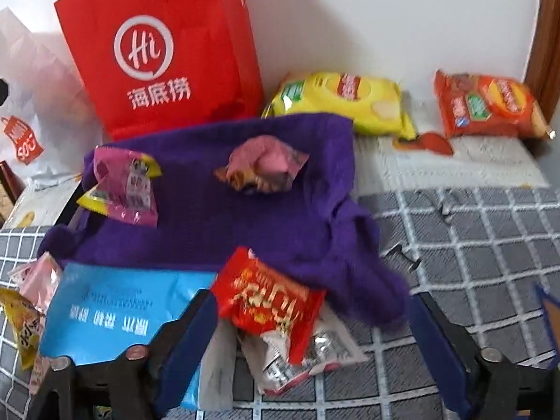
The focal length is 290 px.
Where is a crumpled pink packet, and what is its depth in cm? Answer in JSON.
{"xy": [261, 165], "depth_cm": 25.6}
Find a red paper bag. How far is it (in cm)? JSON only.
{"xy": [167, 37], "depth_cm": 24.3}
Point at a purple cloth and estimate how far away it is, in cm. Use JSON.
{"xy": [224, 216], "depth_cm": 27.0}
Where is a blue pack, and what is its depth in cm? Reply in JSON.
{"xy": [116, 311], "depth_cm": 14.8}
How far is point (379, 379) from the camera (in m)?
0.17
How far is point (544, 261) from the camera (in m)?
0.21
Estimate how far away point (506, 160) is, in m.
0.32
